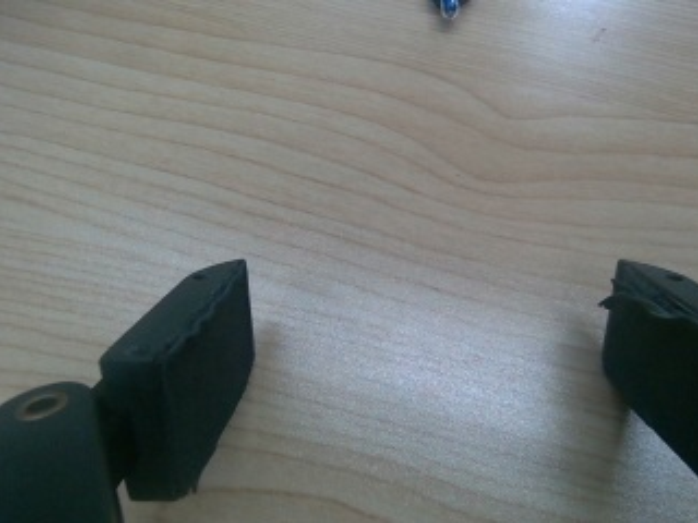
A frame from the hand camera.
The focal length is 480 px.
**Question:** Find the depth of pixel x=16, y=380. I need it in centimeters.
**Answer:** Looks like 10.7 centimeters.

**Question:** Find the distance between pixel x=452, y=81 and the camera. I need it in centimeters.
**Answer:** Pixel x=452, y=81 sits about 14.4 centimeters away.

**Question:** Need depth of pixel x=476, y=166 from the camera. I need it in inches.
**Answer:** It's roughly 5.0 inches from the lens.

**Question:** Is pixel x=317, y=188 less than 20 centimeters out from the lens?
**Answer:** Yes.

